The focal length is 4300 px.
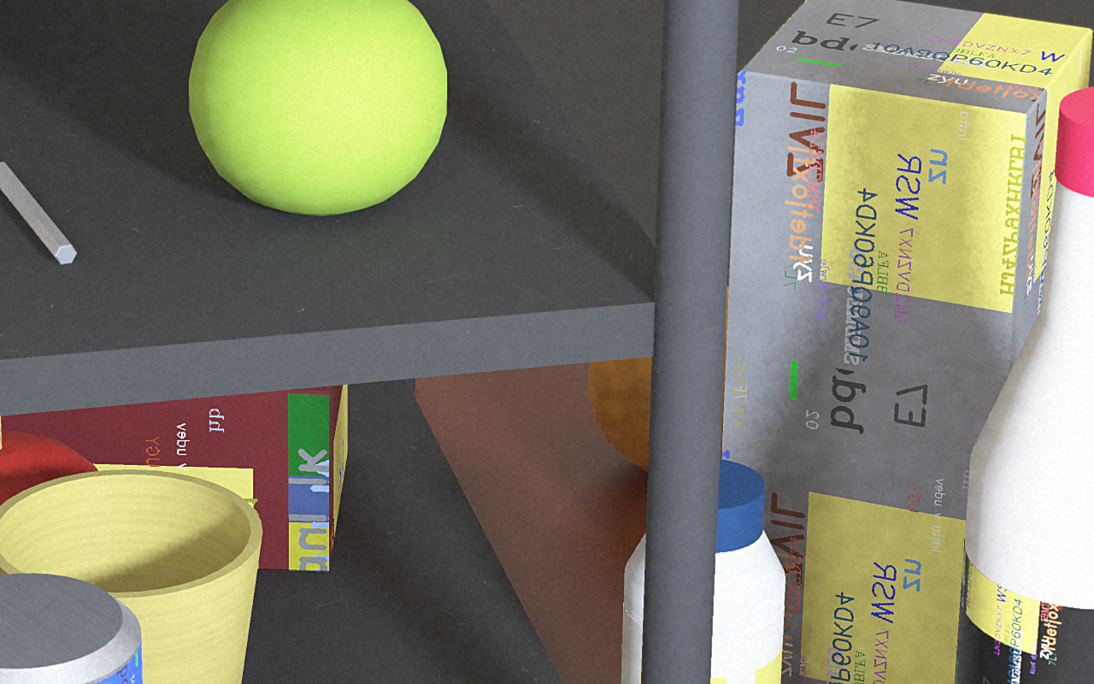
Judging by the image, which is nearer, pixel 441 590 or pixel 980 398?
pixel 980 398

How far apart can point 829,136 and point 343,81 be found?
0.163 metres

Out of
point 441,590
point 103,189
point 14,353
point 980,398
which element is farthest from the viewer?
point 441,590

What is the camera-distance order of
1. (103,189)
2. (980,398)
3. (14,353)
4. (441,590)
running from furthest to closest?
1. (441,590)
2. (980,398)
3. (103,189)
4. (14,353)

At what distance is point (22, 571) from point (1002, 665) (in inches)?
10.11

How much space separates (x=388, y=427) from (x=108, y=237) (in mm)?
290

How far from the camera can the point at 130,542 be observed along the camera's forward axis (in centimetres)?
112.9

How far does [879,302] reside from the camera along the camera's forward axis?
1152 mm

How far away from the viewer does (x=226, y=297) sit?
3.354 feet

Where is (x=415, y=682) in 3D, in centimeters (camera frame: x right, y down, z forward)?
(-3.6, 9.4, 118.8)

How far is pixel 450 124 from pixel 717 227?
0.133 meters

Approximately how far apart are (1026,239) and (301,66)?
219 mm

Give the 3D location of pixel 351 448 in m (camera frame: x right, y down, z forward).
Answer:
(-0.060, 0.033, 1.319)

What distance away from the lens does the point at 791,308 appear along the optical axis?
116.2cm

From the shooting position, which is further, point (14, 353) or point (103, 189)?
point (103, 189)

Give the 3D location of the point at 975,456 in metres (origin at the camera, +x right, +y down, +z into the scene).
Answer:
(0.104, 0.028, 1.039)

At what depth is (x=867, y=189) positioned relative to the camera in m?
1.140

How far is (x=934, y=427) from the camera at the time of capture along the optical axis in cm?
116.0

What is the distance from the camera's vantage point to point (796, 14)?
117.9cm

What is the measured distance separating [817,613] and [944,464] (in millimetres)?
63

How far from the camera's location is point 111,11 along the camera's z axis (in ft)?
3.917

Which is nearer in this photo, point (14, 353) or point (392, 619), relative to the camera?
point (14, 353)

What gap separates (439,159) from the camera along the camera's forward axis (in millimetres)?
1102
